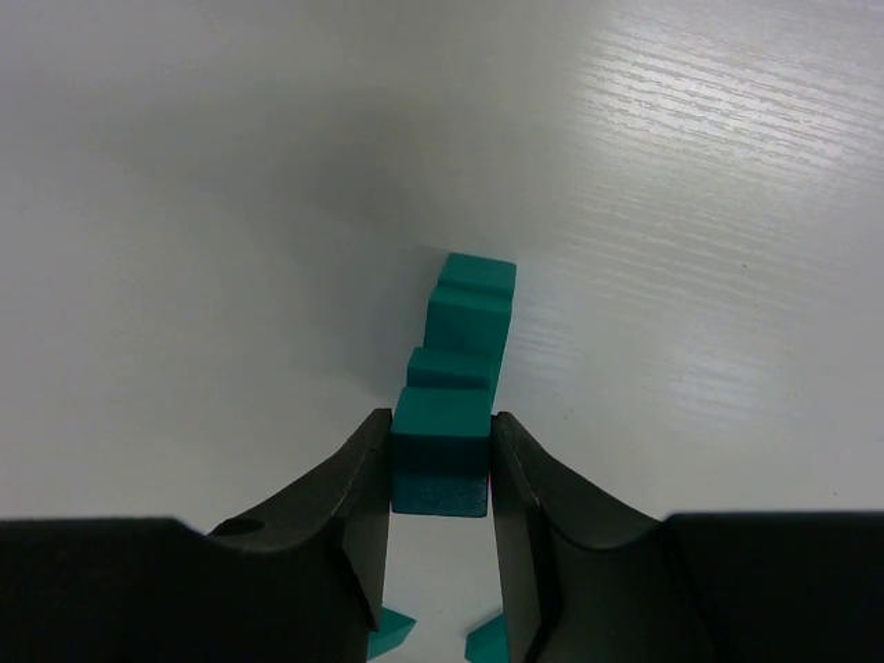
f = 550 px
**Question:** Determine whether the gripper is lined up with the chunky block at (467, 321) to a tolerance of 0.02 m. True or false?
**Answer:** true

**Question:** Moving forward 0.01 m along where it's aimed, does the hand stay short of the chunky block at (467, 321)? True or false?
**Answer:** true

